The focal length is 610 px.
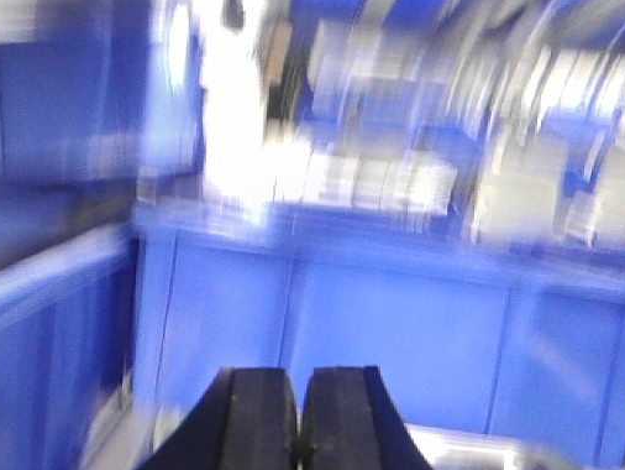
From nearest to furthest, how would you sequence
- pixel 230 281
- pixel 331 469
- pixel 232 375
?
pixel 331 469 → pixel 232 375 → pixel 230 281

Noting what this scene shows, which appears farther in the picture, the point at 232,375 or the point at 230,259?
the point at 230,259

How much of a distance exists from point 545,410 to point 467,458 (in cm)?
9.0

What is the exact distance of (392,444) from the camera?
3.61 inches

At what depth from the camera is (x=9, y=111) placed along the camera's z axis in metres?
0.670

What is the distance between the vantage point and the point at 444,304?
565 millimetres

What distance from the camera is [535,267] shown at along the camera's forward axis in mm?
576

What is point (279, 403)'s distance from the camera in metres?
0.102

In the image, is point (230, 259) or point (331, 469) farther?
point (230, 259)

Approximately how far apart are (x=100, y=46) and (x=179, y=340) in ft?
1.235

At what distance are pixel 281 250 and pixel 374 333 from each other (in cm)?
11.6

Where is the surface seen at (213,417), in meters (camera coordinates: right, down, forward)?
(-0.016, 0.029, 0.098)

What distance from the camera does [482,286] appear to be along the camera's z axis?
56.3 cm

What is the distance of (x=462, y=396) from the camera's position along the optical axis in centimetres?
57.3

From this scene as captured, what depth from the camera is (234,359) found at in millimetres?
556

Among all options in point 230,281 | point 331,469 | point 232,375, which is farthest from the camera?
point 230,281

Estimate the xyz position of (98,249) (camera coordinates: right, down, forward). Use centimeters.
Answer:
(-17.7, 1.2, 49.9)

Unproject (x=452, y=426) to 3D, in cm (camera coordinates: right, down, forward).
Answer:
(13.0, 17.8, 57.7)

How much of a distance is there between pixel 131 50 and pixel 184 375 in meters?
0.385

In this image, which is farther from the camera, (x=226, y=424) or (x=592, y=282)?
(x=592, y=282)

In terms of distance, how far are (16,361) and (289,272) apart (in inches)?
10.66

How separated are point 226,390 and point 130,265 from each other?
0.477m

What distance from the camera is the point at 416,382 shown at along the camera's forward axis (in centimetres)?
57.2
